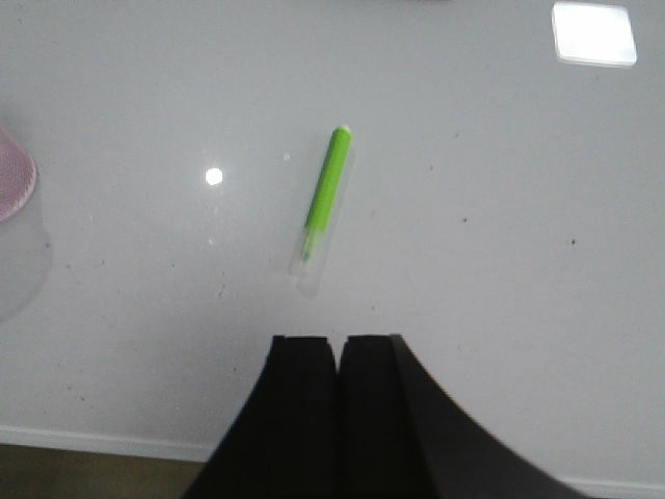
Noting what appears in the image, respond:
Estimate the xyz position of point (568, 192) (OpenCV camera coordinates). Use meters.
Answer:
(0.189, -0.035, 0.407)

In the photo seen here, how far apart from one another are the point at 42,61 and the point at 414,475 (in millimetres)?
495

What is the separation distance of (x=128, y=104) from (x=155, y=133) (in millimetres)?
39

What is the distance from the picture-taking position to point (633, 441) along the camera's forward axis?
33.0 centimetres

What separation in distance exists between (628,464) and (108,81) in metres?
0.48

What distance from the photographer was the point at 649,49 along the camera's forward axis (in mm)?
476

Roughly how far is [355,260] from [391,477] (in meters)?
0.30

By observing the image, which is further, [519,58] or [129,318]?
[519,58]

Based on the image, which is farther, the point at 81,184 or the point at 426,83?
the point at 426,83

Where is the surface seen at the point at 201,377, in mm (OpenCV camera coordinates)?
(-85, 93, 340)

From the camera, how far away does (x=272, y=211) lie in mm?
393

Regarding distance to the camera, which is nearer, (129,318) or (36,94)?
(129,318)

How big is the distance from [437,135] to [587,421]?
23.7 centimetres

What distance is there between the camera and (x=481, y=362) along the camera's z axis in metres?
0.35

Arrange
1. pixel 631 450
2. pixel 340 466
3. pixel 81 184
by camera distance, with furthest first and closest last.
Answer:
pixel 81 184, pixel 631 450, pixel 340 466

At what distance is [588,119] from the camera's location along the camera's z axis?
43.8cm

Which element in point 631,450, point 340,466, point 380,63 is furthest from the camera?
point 380,63

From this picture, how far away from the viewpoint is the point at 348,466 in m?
0.08

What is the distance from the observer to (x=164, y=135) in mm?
421

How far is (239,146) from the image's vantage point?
1.372ft

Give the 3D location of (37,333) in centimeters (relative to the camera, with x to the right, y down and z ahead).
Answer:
(-19.7, 6.5, 34.9)

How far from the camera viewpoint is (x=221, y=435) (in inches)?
12.84

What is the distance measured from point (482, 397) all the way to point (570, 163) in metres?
0.21
